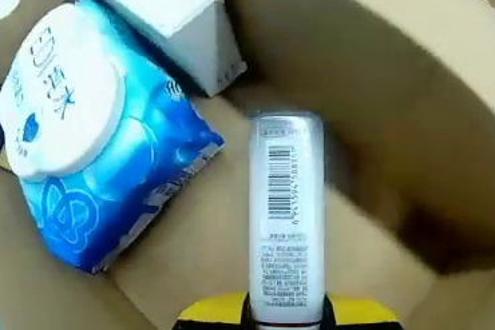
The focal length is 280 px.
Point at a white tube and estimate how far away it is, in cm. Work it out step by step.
Location: (288, 166)
Edge pixels: (250, 249), (323, 249)
Apparent size = 323 - 250 = 73 px
Physical size ≈ 2.6 cm
Depth = focal length · physical size / apparent size = 280 · 2.6 / 73 = 10.0 cm
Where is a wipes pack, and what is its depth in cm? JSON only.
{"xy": [106, 136], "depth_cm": 9.1}
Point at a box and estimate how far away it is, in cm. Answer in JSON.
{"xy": [380, 16], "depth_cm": 6.0}
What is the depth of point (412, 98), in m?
0.08
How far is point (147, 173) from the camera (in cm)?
10.2
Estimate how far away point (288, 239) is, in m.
0.10
